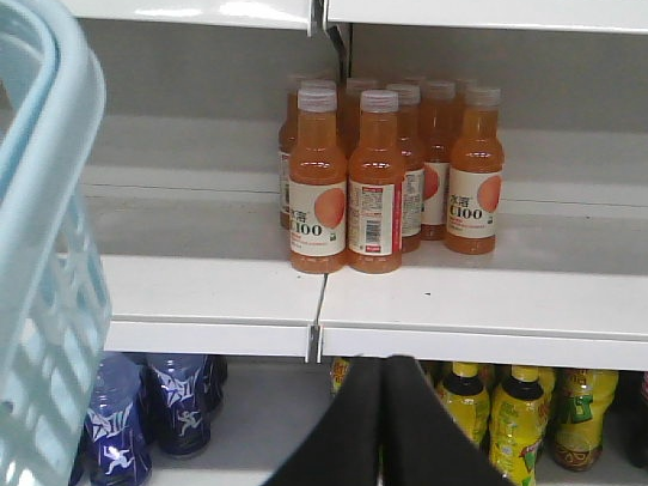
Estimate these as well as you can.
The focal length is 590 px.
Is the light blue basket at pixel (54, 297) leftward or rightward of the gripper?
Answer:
left
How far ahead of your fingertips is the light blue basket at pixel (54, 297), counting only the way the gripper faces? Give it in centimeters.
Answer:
approx. 9.9 cm
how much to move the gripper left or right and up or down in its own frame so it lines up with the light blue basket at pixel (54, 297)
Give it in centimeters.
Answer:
11.8 cm to the left, 2.3 cm down
